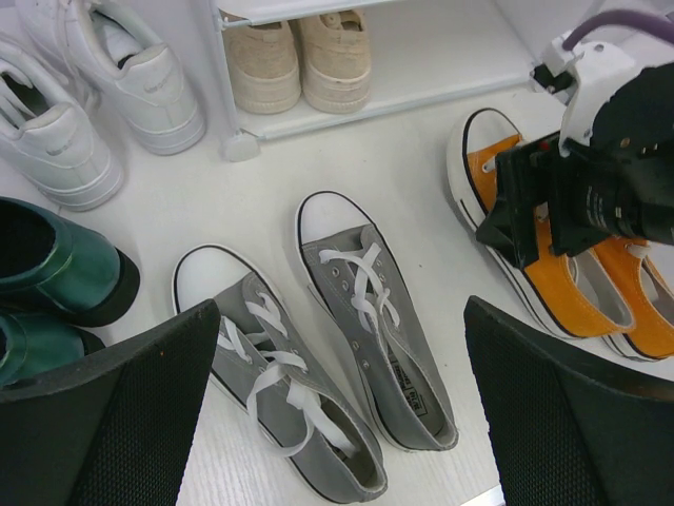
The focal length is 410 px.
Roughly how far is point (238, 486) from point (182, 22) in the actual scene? 53.5 cm.
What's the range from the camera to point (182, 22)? 52.2 cm.
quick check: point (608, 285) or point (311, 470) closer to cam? Point (311, 470).
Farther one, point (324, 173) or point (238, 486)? Point (324, 173).
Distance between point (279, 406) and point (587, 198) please 27.1 cm.
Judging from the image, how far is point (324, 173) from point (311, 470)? 29.4 cm.
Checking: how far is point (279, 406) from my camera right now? 30.6 cm.
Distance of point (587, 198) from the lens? 29.5 cm.
